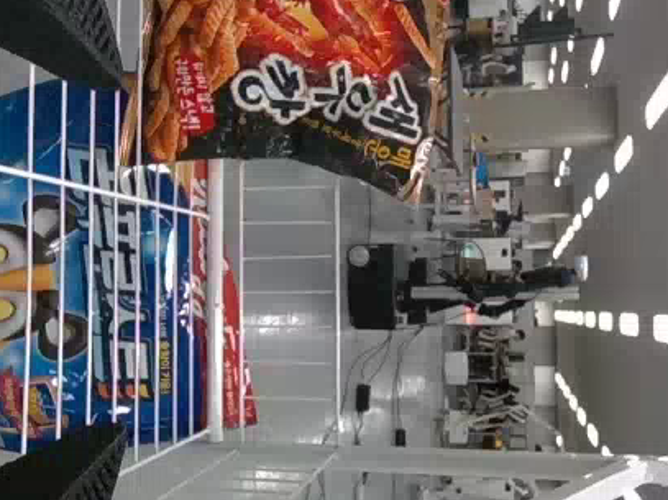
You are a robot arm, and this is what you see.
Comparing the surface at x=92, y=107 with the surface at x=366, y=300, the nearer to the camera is the surface at x=92, y=107.
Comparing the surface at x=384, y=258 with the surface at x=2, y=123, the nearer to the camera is the surface at x=2, y=123.
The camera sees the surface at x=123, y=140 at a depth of 42.1 cm.
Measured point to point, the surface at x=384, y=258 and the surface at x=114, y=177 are 342.8 cm apart.
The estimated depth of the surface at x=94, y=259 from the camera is 47.1 cm.
